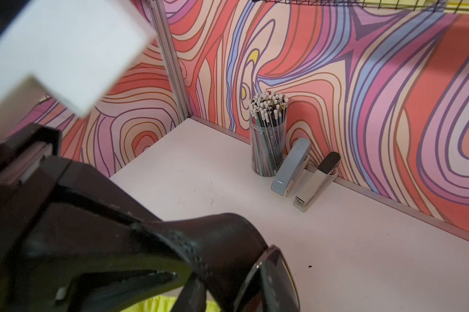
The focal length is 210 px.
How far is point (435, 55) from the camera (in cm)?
32.4
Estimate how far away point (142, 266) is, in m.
0.10
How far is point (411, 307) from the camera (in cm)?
34.1
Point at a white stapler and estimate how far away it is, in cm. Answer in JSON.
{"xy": [318, 181], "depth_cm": 47.4}
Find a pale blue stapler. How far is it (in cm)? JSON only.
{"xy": [291, 165], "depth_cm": 49.6}
